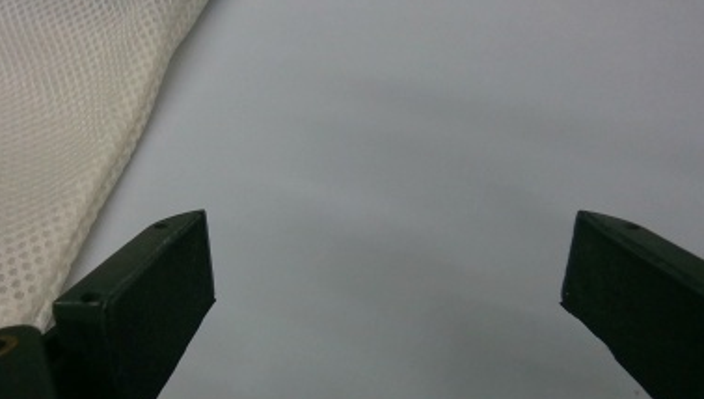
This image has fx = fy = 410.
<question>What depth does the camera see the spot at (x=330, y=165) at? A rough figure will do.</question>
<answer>Around 0.16 m.</answer>
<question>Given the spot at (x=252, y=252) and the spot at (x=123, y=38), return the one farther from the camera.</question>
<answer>The more distant is the spot at (x=123, y=38).</answer>
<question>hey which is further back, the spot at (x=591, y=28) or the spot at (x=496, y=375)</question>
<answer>The spot at (x=591, y=28), by depth.</answer>
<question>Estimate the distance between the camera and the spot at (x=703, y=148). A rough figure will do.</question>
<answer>I'd estimate 0.15 m.</answer>
